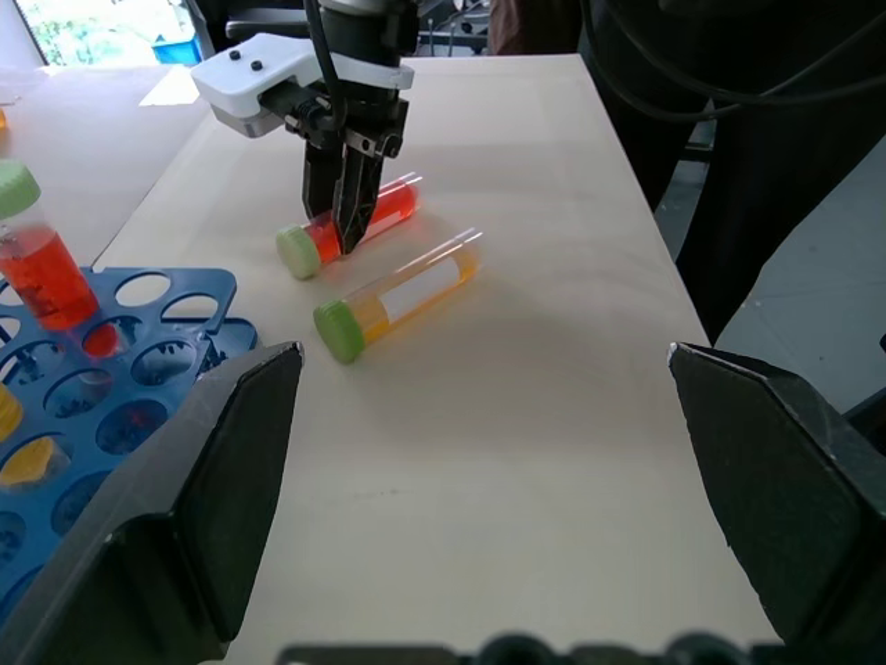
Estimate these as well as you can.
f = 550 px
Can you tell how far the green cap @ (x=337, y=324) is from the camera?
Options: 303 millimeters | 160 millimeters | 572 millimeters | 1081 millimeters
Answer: 303 millimeters
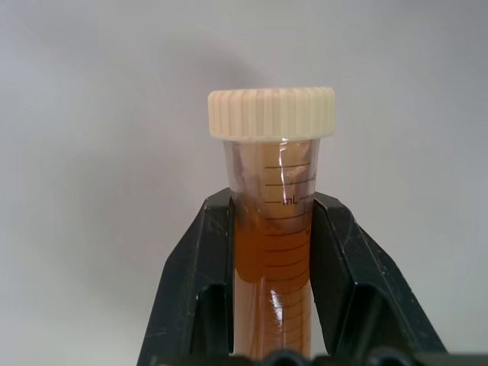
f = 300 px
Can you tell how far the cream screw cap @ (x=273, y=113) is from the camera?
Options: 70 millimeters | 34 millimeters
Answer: 70 millimeters
